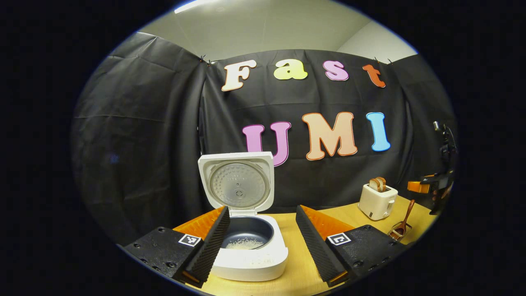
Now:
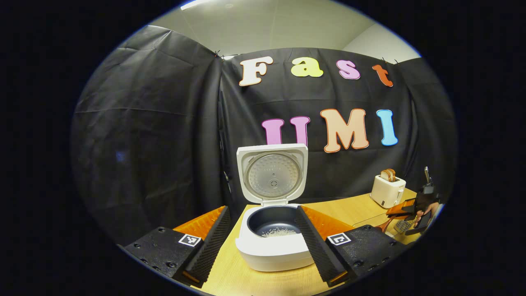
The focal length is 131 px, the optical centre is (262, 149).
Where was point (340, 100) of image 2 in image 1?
[325, 103]
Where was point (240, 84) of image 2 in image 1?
[222, 89]
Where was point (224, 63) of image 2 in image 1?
[209, 68]
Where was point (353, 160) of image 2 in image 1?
[340, 167]
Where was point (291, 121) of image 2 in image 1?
[272, 126]
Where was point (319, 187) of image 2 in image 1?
[303, 196]
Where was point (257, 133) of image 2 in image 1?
[237, 140]
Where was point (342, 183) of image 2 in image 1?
[327, 192]
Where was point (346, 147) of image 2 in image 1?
[331, 154]
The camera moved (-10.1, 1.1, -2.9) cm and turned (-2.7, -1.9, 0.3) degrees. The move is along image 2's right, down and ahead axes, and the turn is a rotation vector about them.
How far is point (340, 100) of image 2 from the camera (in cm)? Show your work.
Same point in image 1: (325, 103)
Lens distortion: too large to triangulate
Depth ≈ 66.8 cm
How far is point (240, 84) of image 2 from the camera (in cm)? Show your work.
Same point in image 1: (222, 89)
Lens distortion: too large to triangulate
Depth ≈ 86.3 cm
